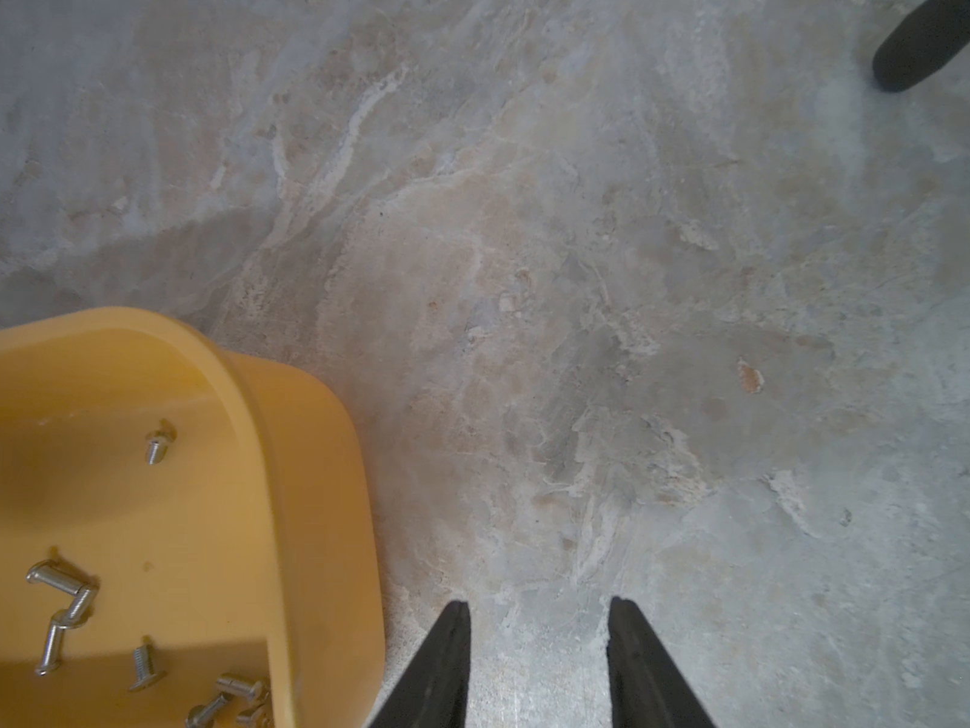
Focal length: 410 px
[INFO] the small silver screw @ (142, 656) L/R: left
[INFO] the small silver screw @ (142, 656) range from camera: 7.1 inches
